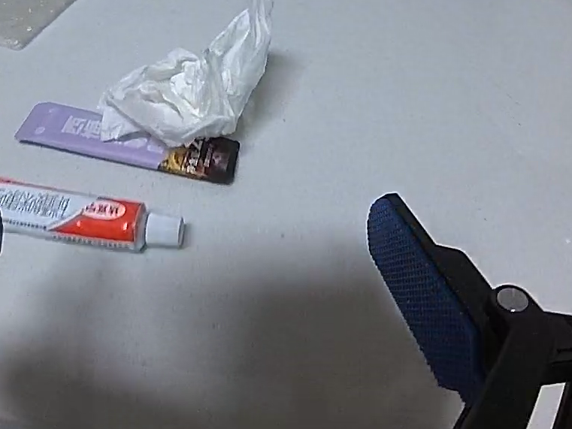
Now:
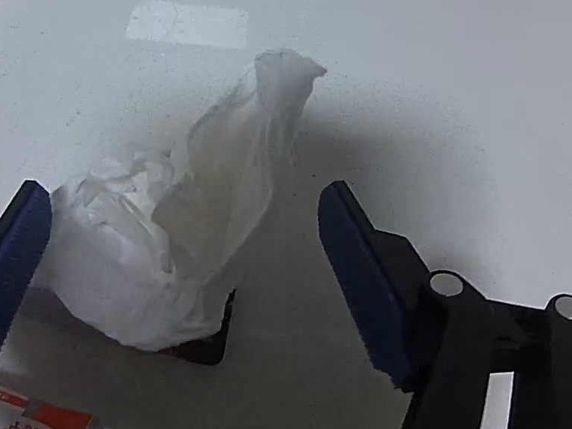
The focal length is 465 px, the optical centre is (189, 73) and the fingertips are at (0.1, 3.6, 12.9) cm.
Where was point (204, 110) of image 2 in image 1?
[219, 36]
